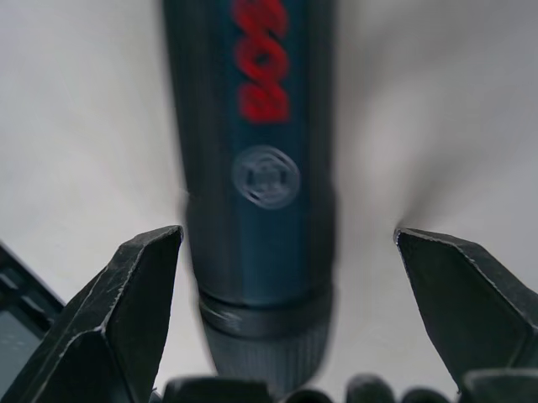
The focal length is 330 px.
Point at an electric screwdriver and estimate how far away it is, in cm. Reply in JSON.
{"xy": [250, 60], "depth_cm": 6.1}
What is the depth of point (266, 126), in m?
0.07
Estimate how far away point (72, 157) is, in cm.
9.3
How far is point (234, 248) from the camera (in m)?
0.07
